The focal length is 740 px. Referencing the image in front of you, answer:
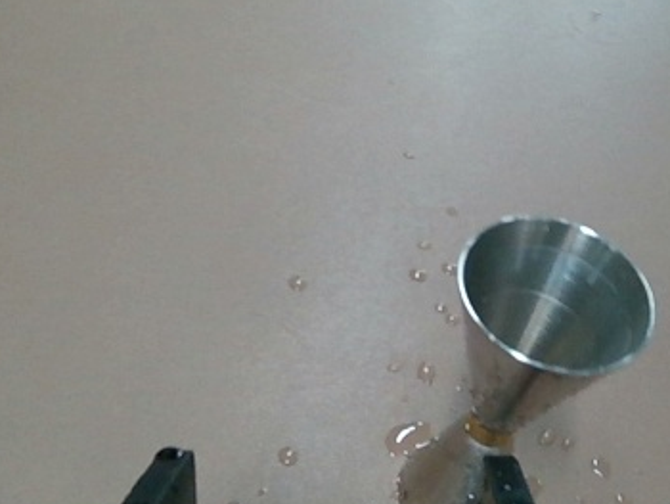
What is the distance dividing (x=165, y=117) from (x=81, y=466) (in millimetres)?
189

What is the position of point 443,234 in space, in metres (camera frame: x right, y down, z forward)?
(0.051, -0.008, 0.346)

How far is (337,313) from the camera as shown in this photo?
309 mm

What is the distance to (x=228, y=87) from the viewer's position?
407 millimetres

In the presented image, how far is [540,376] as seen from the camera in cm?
16.3

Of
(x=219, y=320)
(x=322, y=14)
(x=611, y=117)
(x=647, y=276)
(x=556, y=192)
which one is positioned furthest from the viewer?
(x=322, y=14)

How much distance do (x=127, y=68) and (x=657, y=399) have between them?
31.4 centimetres

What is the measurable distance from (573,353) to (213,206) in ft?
0.653

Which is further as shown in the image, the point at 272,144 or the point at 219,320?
the point at 272,144

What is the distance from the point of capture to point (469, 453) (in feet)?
0.746

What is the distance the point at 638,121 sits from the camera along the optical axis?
42.3 centimetres

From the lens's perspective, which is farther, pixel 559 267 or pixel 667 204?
pixel 667 204

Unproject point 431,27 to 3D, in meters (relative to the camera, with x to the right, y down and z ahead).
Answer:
(0.062, -0.144, 0.469)

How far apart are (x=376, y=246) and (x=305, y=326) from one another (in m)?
0.056

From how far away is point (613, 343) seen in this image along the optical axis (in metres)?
0.179

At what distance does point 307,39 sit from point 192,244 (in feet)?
0.582

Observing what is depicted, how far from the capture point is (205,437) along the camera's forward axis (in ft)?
0.878

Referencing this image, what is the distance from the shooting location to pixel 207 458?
0.861 feet

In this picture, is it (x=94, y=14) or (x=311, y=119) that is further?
(x=94, y=14)

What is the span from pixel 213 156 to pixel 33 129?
8.8 cm

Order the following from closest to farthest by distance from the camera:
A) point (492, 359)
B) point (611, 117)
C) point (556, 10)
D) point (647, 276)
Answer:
point (492, 359)
point (647, 276)
point (611, 117)
point (556, 10)

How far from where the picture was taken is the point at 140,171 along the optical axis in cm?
35.5

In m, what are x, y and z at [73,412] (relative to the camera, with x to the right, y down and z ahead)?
(-0.092, 0.057, 0.270)
